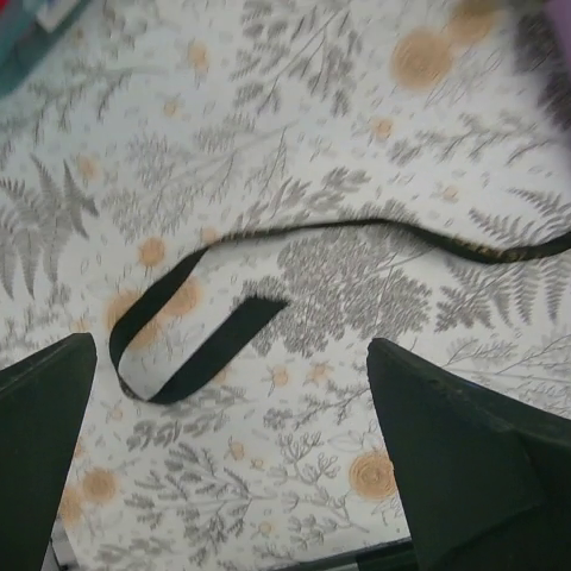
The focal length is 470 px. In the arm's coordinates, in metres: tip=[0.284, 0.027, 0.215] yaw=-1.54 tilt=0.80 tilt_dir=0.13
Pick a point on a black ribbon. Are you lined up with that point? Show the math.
Black ribbon: at (249, 318)
Where the gripper would land if lowered straight down: (258, 292)
Offset right in the picture: about -0.008 m
Offset up in the picture: about -0.020 m
Picture right, in the arm's axes = (cos(yaw), sin(yaw)) = (cos(-1.54), sin(-1.54)) = (0.031, -1.000)
Picture up, in the arm's axes = (-sin(yaw), cos(yaw)) = (1.000, 0.031)
Move = offset right * picture right + offset up * picture up = -0.008 * (0.031, -1.000) + (-0.020) * (1.000, 0.031) = (-0.020, 0.007) m
Target = tip + move = (0.284, 0.027) + (-0.020, 0.007) = (0.264, 0.034) m
Length of the move = sqrt((-0.020)^2 + 0.007^2) = 0.021 m
Lined up (within 0.02 m)? 0.021 >= 0.02, so no
